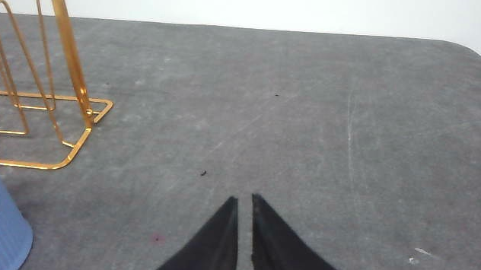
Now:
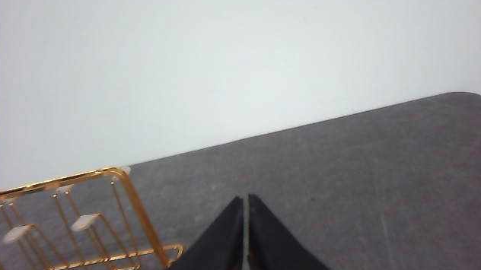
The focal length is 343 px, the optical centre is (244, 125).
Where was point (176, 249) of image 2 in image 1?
[104, 104]
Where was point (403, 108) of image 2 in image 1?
[393, 42]
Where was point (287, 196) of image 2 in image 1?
[249, 86]
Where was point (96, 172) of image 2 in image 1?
out of view
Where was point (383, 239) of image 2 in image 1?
[346, 147]
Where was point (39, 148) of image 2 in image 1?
out of view
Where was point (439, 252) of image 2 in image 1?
[404, 170]
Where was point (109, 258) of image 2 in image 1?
[16, 93]
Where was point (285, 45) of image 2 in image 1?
out of view
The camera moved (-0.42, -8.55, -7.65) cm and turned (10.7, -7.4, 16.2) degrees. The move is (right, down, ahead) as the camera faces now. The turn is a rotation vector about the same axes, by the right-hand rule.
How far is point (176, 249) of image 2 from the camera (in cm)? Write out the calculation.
Match in image 1: (104, 104)
Lens distortion: small
With the camera's turn undone = (104, 104) rotated by (-10.7, 7.4, -16.2) degrees = (160, 200)
Disparity in y = 200 − 249 = -49 px
Pixels from centre = 200 − 125 = 75 px
Depth = (focal length × move down − pixels from centre × move ahead) / disparity = (343 × (-8.55) − 75 × (-7.65)) / (-49) = (-2932.65 − (-573.75)) / (-49) = -2358.9 / (-49) = 48.1 cm
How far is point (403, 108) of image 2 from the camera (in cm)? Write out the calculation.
Match in image 1: (393, 42)
Lens distortion: small
With the camera's turn undone = (393, 42) rotated by (-10.7, 7.4, -16.2) degrees = (420, 59)
Disparity in y = 59 − 108 = -49 px
Pixels from centre = 59 − 125 = -66 px
Depth = (focal length × move down − pixels from centre × move ahead) / disparity = (343 × (-8.55) − (-66) × (-7.65)) / (-49) = (-2932.65 − 504.9) / (-49) = -3437.55 / (-49) = 70.2 cm
